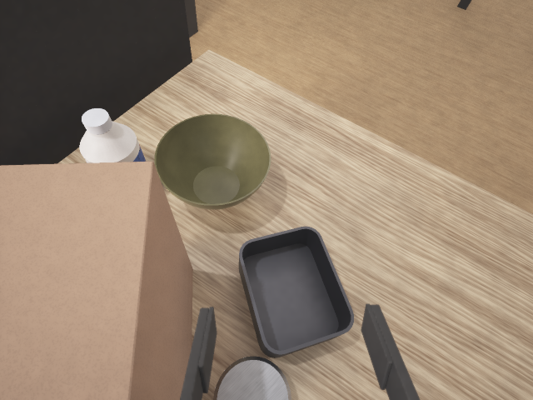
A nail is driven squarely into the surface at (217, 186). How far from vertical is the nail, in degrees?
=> 0
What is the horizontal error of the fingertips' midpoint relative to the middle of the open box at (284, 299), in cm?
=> 9.1
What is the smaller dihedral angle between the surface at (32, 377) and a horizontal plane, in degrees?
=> 0
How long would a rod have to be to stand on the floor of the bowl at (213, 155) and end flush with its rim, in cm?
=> 7.5
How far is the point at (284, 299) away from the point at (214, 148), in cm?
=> 25.8
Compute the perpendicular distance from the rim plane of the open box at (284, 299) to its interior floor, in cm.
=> 5.1
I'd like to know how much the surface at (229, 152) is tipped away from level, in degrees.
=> 55
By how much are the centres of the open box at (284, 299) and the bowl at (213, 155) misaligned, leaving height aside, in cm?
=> 20.2
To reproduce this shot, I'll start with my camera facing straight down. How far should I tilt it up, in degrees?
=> 31
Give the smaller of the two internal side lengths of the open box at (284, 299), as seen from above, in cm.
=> 10.5
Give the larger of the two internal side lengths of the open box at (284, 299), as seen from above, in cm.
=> 13.2
